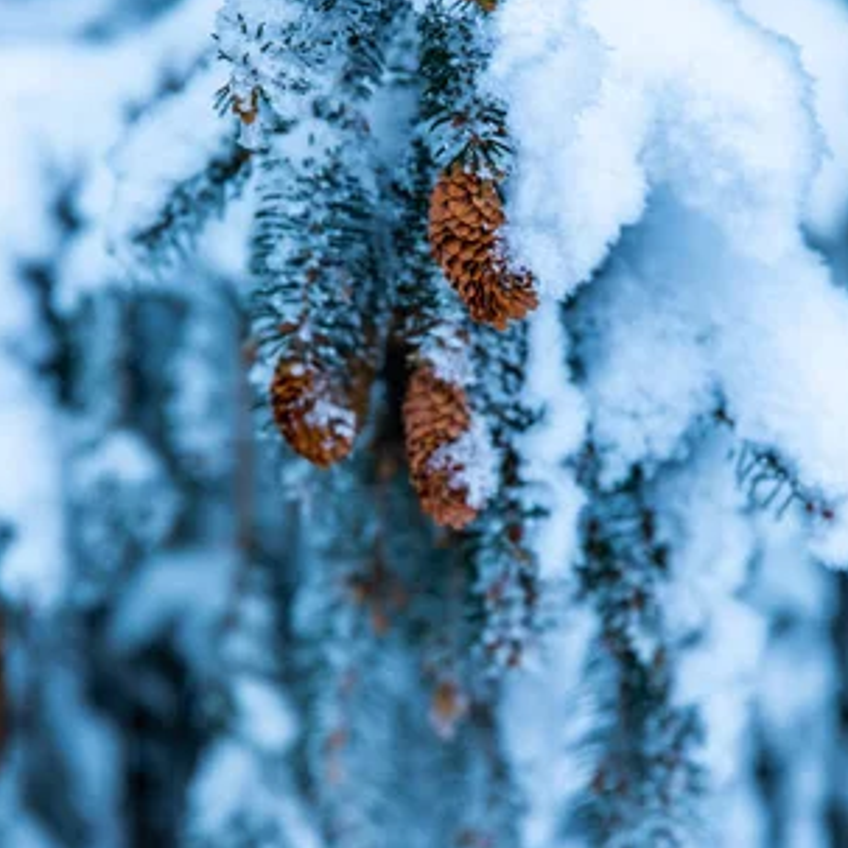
The distance from the camera to pixel (499, 382) is 53.2 centimetres.
From where the picture was taken, pixel (465, 37) is about 48.1 centimetres away.
From the lens, the brown pine cone located at (435, 446) is about 51.2 centimetres away.
Of pixel (701, 107) and pixel (253, 628), the shallower in depth is pixel (701, 107).
The brown pine cone located at (435, 446) and pixel (465, 37) are 11.9 centimetres apart.
Straight-line distance, pixel (499, 382) to pixel (701, 107): 10.7 centimetres.
